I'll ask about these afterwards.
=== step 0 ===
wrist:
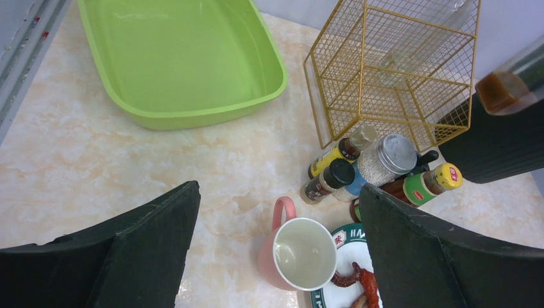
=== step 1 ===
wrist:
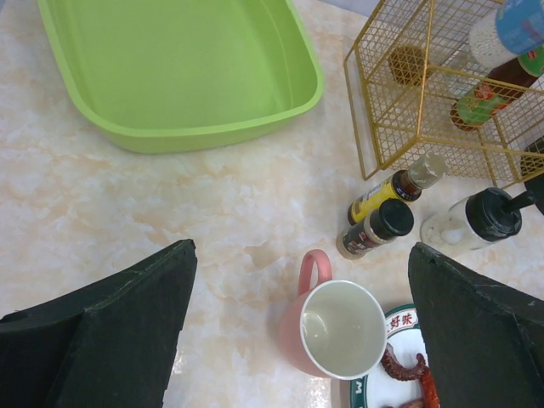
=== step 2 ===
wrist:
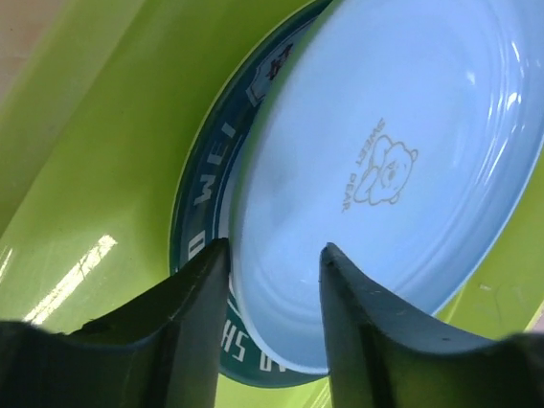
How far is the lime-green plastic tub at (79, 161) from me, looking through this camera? 13.7 centimetres.
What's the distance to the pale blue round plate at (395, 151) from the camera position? Maybe 18.8 centimetres.
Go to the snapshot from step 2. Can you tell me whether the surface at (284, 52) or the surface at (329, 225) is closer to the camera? That would be the surface at (284, 52).
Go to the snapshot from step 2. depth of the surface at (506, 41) Around 18.3 centimetres.
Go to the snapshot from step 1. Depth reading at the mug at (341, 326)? Roughly 36.7 centimetres.
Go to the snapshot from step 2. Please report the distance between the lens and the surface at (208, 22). The camera is 14.5 centimetres from the surface at (208, 22).
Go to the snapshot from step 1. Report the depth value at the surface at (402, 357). Close to 41.3 centimetres.
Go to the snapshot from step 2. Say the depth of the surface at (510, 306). I'd estimate 25.6 centimetres.
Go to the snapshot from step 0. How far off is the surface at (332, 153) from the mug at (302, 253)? I get 15.2 centimetres.
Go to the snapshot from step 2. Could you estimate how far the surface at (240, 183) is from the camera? Approximately 13.8 centimetres.
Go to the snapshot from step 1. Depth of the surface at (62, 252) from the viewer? That's 36.5 centimetres.
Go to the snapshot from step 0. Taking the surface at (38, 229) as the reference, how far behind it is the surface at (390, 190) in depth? The surface at (390, 190) is 8.0 centimetres farther back.
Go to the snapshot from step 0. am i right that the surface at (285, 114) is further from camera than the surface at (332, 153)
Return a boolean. true
